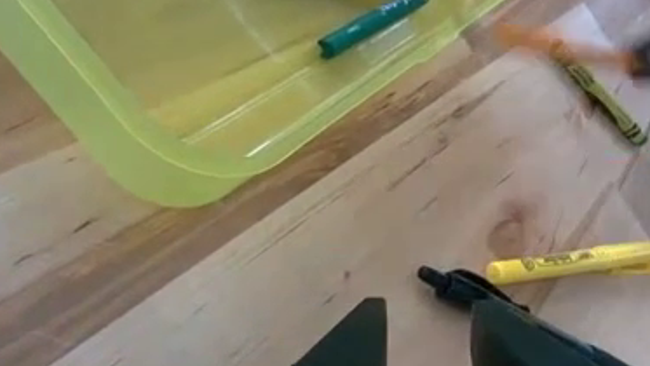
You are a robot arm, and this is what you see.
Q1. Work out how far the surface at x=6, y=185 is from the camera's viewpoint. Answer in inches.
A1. around 5.6 inches

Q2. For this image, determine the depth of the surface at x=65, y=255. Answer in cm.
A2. around 14.3 centimeters

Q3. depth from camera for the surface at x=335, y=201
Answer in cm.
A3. around 19.2 centimeters

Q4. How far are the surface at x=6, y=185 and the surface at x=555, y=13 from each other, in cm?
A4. around 30.2 centimeters

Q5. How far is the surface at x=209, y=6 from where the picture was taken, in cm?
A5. around 19.7 centimeters

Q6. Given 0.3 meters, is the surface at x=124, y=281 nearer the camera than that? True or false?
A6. true

